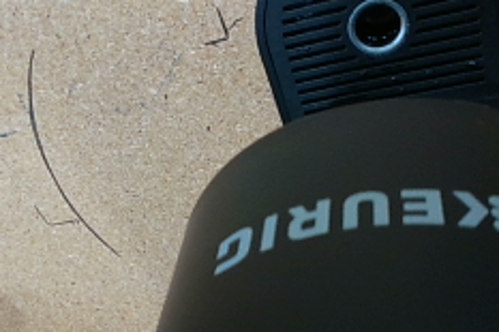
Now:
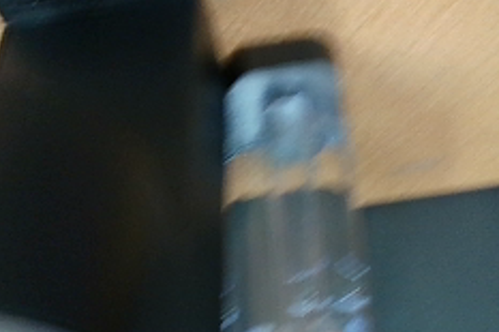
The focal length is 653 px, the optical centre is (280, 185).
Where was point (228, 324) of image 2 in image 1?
out of view
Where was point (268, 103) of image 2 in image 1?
out of view
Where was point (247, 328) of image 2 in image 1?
out of view
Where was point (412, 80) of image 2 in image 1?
out of view
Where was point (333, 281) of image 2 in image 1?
out of view
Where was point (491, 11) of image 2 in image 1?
out of view
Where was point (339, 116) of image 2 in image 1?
out of view
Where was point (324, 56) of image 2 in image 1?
out of view
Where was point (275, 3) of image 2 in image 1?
out of view
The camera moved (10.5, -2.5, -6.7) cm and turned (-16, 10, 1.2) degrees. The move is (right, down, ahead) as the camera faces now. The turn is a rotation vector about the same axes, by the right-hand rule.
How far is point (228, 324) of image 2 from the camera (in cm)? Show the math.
Match in image 1: out of view, so can't triangulate
Depth ~ 34.7 cm
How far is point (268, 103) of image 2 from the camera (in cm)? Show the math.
Match in image 1: out of view, so can't triangulate
Depth ~ 43.9 cm
